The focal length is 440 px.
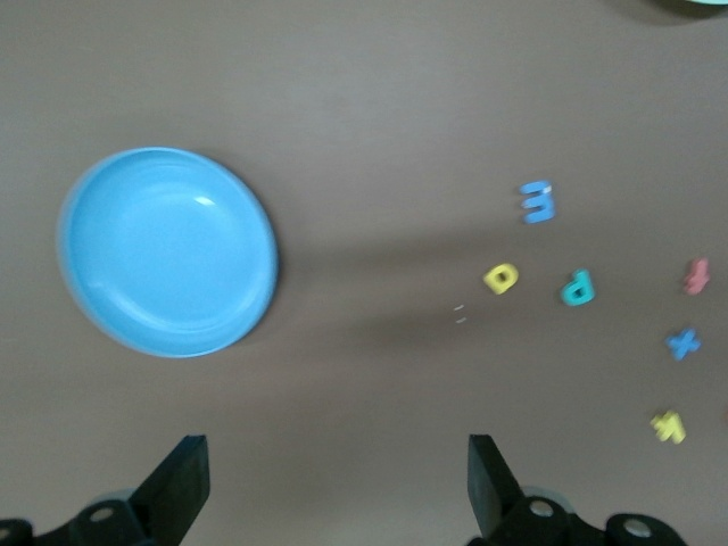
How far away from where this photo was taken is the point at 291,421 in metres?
0.472

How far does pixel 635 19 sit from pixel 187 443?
0.456 metres

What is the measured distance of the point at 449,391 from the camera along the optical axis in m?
0.459

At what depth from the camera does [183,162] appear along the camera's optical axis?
393 millimetres

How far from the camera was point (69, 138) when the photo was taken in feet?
1.329

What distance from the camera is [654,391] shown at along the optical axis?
1.488ft

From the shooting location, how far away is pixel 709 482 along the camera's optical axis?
477mm

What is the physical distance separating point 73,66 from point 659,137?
52.8 centimetres

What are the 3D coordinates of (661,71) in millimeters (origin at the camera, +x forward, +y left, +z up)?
(380, -255, 180)

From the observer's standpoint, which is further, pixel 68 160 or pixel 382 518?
pixel 382 518

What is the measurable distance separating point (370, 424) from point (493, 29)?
0.397m

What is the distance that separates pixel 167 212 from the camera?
0.414 meters

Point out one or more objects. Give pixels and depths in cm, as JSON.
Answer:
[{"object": "blue plate", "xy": [168, 251], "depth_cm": 42.3}]

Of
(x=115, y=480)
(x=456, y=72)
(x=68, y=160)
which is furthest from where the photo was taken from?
(x=115, y=480)

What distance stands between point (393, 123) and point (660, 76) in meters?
0.236

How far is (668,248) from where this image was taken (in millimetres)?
418

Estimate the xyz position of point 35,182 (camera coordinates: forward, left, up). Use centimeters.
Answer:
(41.6, 31.6, 9.1)

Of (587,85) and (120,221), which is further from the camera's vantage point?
(120,221)
